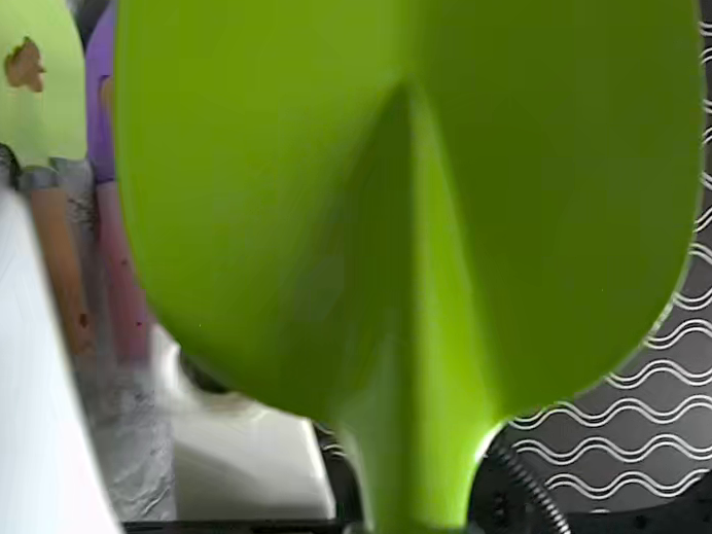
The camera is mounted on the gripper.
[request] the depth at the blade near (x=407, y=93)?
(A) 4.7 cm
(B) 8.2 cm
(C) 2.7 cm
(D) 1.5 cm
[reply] B
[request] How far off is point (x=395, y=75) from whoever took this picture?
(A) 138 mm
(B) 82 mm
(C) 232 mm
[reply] B
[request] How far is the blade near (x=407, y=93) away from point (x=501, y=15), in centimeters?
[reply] 1.4 cm.
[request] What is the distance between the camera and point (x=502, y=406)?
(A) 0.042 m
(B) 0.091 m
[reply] B
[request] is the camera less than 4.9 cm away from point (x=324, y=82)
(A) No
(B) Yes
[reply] A
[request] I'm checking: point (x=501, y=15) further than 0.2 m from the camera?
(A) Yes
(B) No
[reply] B
